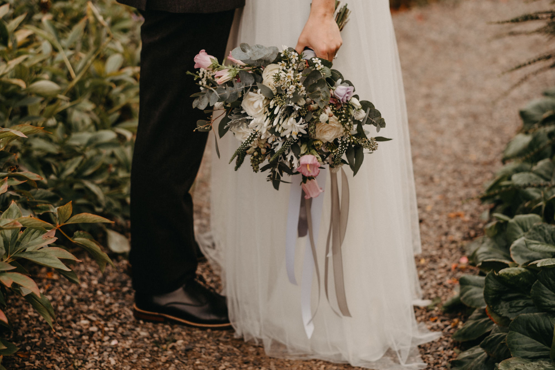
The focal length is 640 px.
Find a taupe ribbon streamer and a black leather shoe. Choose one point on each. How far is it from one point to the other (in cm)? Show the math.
Taupe ribbon streamer: at (338, 240), depth ≈ 173.5 cm
Black leather shoe: at (184, 306), depth ≈ 191.0 cm
Gap in the image plane ≈ 49.4 cm
Depth gap = 191.0 − 173.5 = 17.5 cm
Straight-line distance = √(gap in the image plane² + depth gap²) = √(49.4² + 17.5²) = 52.4 cm
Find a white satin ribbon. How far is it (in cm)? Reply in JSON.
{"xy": [308, 249], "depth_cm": 175.9}
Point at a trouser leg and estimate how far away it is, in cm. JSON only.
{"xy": [170, 146], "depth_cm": 174.0}
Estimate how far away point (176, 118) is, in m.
1.72
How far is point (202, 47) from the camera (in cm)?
169.3
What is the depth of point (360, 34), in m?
1.63
